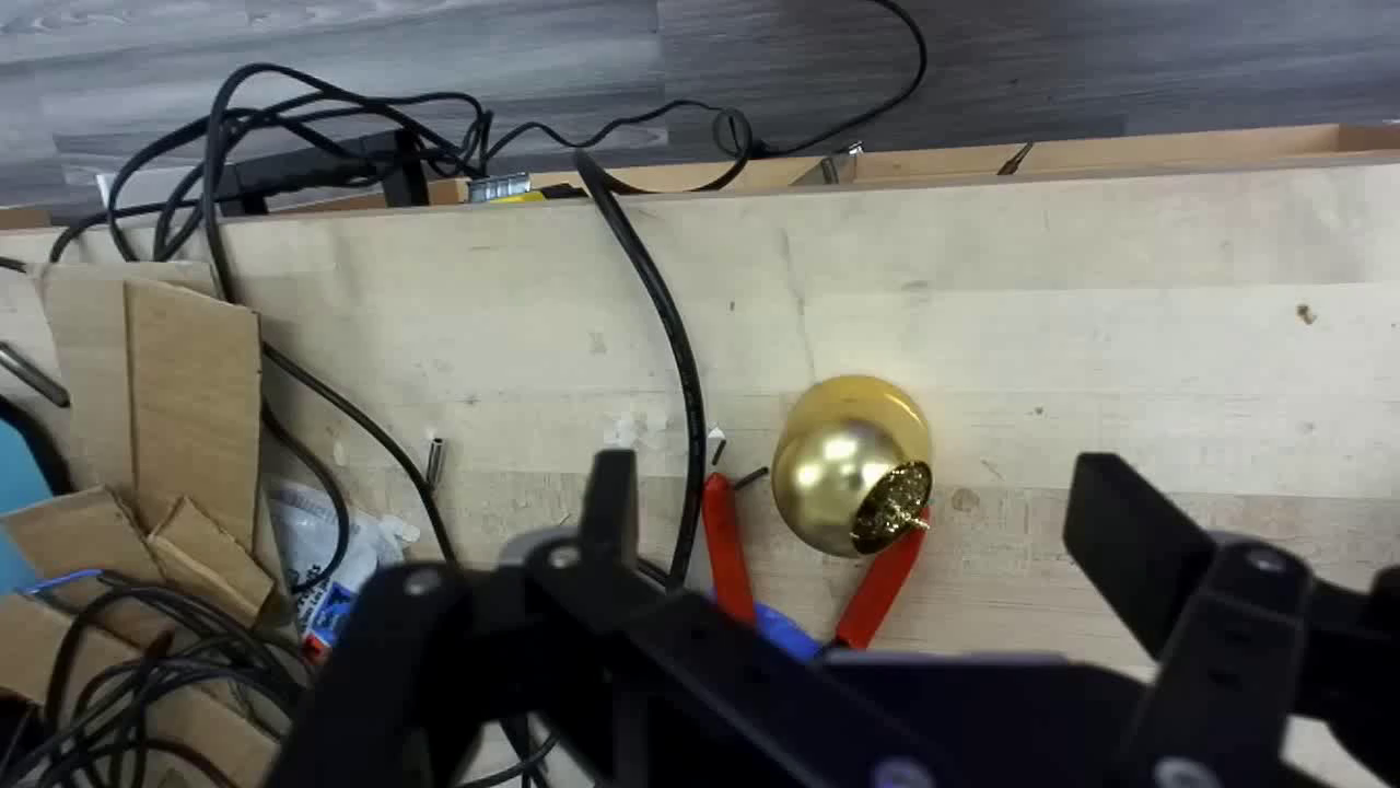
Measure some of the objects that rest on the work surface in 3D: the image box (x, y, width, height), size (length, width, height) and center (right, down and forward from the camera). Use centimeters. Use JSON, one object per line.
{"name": "gold metallic cup", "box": [771, 375, 161, 182], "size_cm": [6.2, 5.7, 7.1], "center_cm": [6.6, 2.7, 34.2]}

